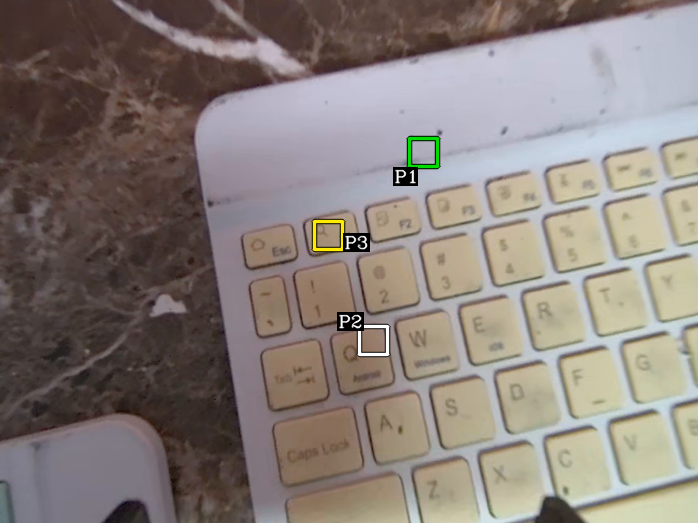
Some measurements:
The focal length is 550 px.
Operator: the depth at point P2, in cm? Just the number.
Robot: 14.1
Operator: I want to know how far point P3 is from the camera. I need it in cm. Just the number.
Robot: 14.3
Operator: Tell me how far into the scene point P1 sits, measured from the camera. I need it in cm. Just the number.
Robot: 14.6
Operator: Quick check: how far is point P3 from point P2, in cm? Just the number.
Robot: 2.8
